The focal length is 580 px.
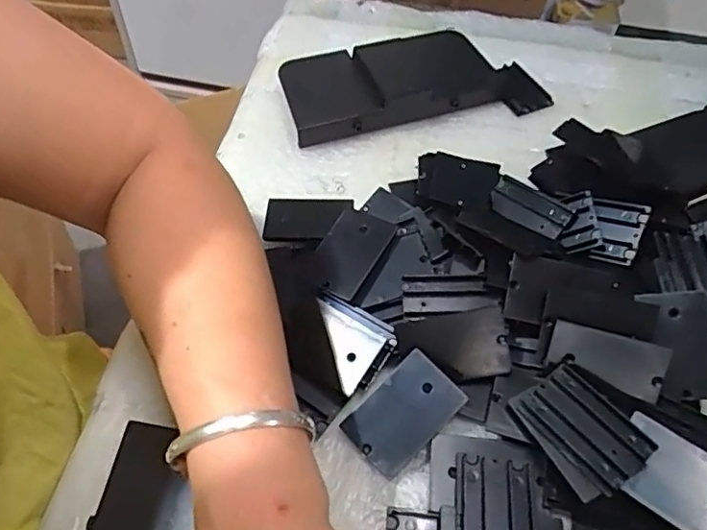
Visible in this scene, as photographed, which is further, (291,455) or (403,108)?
(403,108)

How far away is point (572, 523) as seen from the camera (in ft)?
0.878

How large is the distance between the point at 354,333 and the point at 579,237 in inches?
5.54

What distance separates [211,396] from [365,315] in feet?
0.380

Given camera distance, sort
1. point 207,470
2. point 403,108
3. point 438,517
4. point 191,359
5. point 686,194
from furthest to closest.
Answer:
point 403,108, point 686,194, point 438,517, point 191,359, point 207,470

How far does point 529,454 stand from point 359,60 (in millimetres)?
301

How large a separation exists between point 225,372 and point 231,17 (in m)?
1.592

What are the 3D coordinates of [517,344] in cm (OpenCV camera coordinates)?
(8.9, 4.3, 31.5)

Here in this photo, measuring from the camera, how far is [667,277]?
0.314 m

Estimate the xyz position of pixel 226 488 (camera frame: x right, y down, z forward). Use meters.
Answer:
(-0.042, 0.075, 0.193)

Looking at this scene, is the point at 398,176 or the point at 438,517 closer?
the point at 438,517

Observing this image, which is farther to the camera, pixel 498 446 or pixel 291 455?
pixel 498 446

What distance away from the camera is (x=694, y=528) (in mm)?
251

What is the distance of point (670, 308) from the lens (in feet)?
0.987

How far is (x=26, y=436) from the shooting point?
11.44 inches

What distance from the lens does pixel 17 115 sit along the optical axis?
216mm

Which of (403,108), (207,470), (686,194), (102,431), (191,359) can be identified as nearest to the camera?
(207,470)

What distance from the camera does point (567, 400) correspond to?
27.7 centimetres

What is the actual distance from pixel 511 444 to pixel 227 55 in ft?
5.386

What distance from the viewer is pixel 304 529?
0.192 metres

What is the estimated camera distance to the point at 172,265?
0.247 meters

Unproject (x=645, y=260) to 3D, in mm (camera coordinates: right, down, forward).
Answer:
(162, -2, 321)

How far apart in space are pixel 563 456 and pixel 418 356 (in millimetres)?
81
